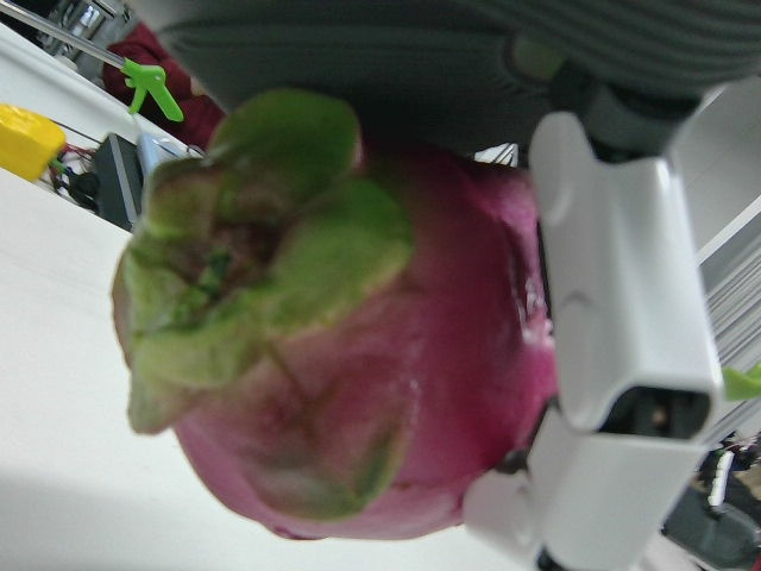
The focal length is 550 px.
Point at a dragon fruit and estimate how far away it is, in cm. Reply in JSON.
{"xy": [331, 315], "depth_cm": 8.2}
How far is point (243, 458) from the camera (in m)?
0.09
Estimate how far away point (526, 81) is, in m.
0.09
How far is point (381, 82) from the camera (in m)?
0.09
